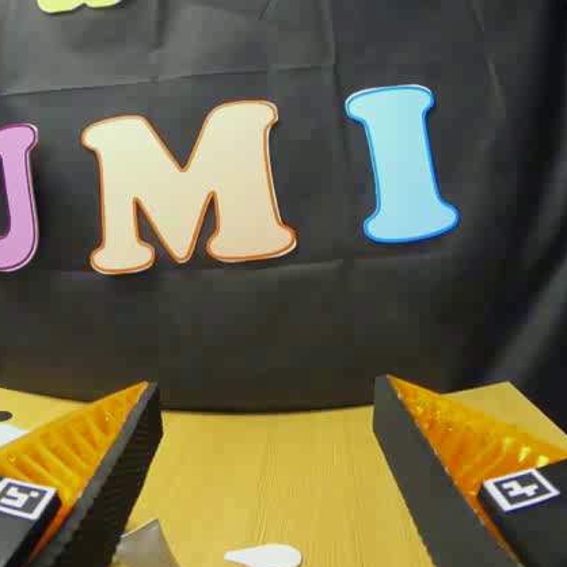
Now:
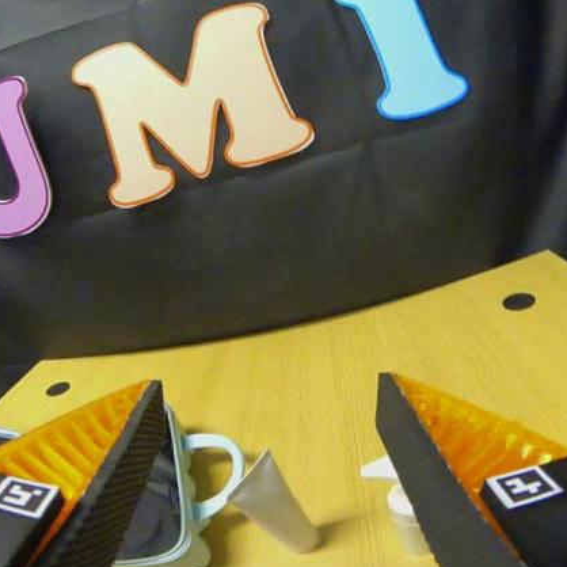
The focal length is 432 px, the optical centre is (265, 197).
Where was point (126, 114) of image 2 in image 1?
[123, 186]
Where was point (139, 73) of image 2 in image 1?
[143, 149]
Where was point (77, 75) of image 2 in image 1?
[87, 137]
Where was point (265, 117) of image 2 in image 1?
[252, 217]
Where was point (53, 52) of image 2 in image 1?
[71, 108]
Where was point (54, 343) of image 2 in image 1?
[8, 374]
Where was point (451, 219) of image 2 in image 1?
[412, 340]
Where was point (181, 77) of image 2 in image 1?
[181, 162]
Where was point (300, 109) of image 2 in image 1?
[288, 216]
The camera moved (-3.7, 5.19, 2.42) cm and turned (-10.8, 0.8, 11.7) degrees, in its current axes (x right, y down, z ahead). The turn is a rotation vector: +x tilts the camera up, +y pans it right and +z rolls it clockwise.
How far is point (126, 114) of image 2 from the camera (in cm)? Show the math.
Match in image 1: (123, 186)
Lens distortion: too large to triangulate
Depth by eye ≈ 68.2 cm
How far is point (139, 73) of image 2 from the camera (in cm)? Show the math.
Match in image 1: (143, 149)
Lens distortion: too large to triangulate
Depth by eye ≈ 67.1 cm
